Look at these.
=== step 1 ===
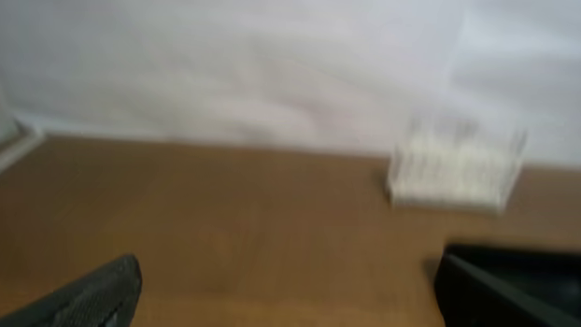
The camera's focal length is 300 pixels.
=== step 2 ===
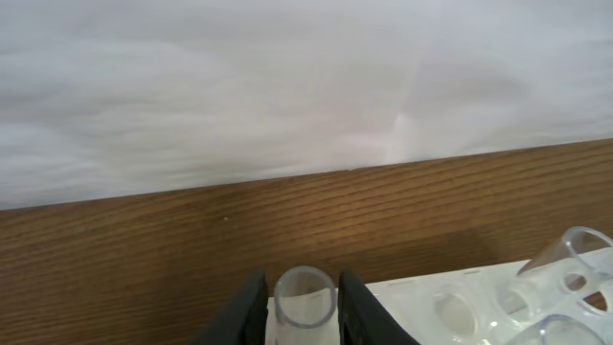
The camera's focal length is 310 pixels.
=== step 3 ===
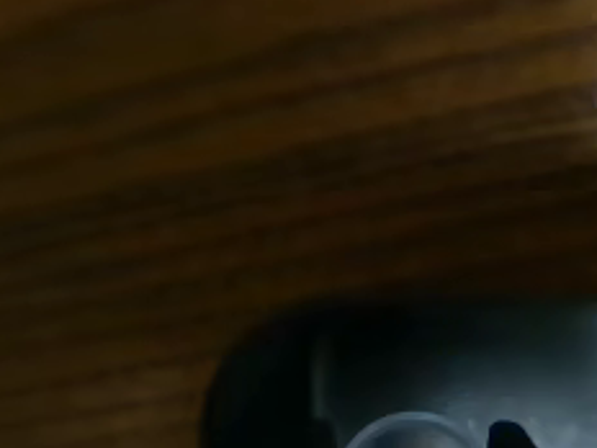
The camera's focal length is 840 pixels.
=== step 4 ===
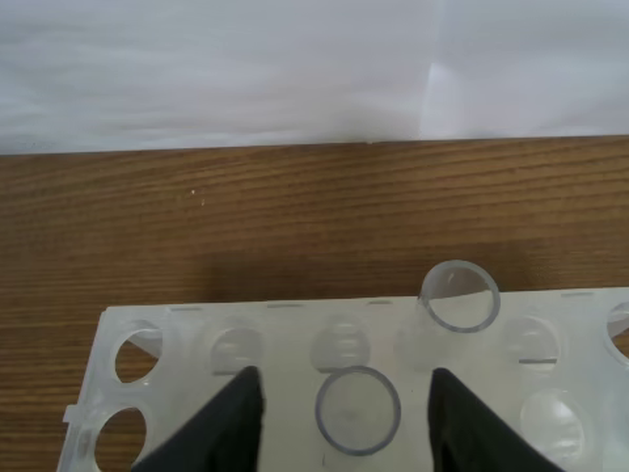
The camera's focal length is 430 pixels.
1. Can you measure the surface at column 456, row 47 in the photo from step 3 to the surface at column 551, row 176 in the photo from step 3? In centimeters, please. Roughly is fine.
3
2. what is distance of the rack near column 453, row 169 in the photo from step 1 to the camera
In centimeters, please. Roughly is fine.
45
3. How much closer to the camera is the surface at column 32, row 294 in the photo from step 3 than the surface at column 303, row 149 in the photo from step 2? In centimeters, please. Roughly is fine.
9
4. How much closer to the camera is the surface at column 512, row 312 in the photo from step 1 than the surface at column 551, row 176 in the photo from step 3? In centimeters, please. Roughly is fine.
9
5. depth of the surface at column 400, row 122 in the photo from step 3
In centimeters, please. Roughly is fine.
16
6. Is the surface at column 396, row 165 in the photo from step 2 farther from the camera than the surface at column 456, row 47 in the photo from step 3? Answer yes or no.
yes
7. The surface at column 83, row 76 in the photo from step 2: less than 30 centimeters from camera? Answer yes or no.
yes
